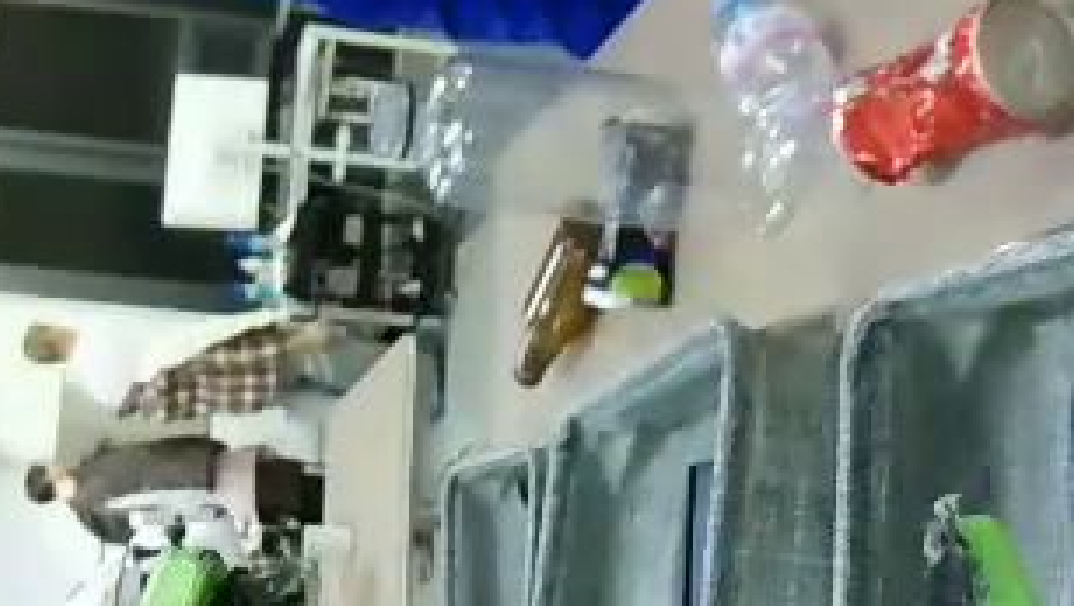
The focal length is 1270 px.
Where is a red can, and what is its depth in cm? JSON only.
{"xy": [998, 75], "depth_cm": 45.3}
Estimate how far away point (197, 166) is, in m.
5.146
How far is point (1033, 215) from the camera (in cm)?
48.6
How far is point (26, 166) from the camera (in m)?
5.856
